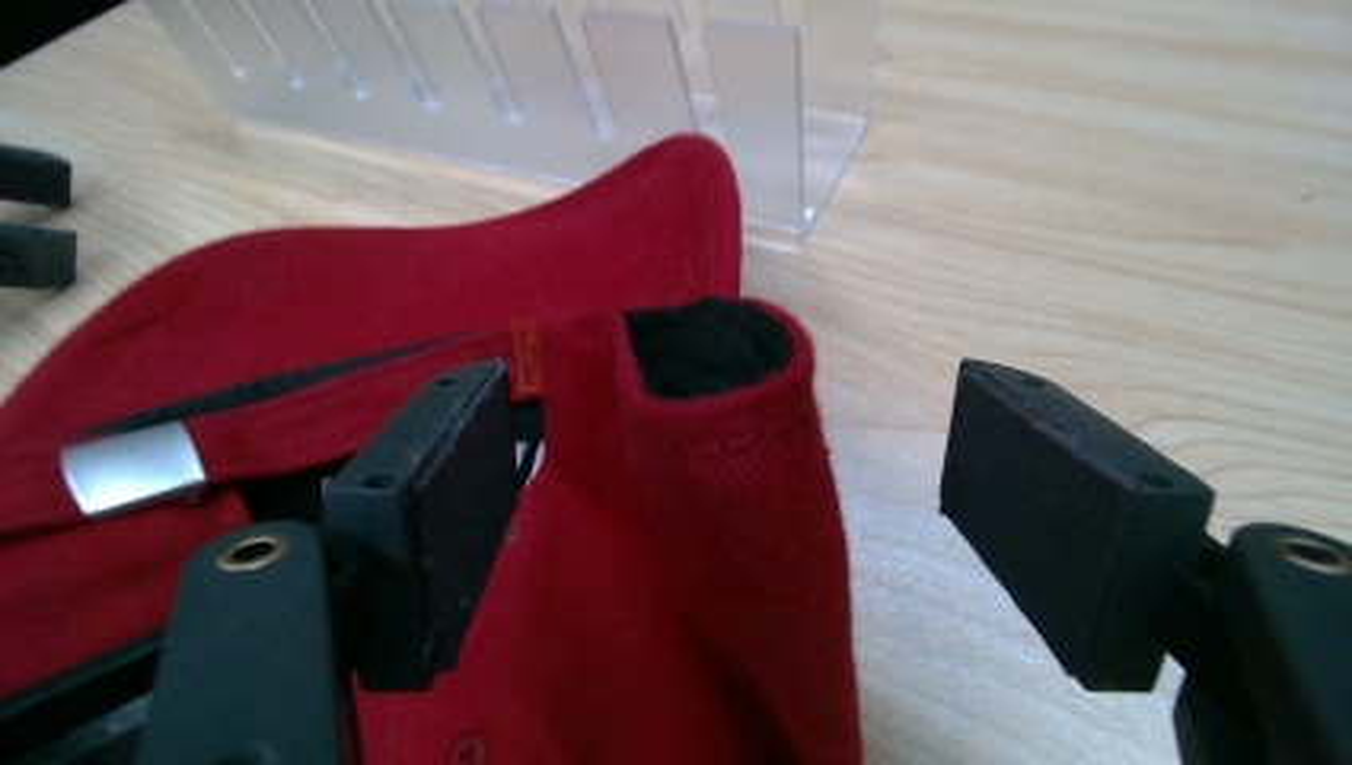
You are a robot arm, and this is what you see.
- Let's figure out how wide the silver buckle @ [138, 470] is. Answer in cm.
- around 1.9 centimeters
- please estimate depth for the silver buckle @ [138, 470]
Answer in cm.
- around 17.1 centimeters
